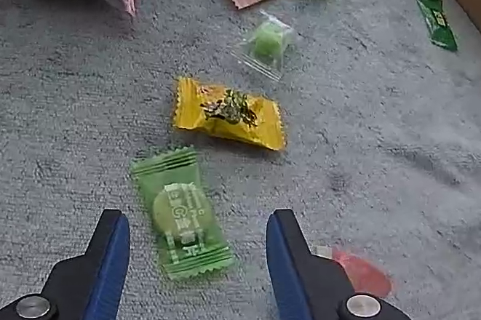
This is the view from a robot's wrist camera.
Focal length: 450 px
real length of the light green packet at (192, 245) (centimetres): 5
the light green packet at (192, 245) width (real) (centimetres): 2
camera-to-light green packet at (192, 245) distance (centimetres): 15
